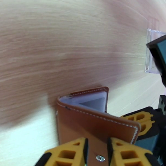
Say the depth of the card holder seen at 95,123. (Unit: m) Round it. Just the number.
0.09

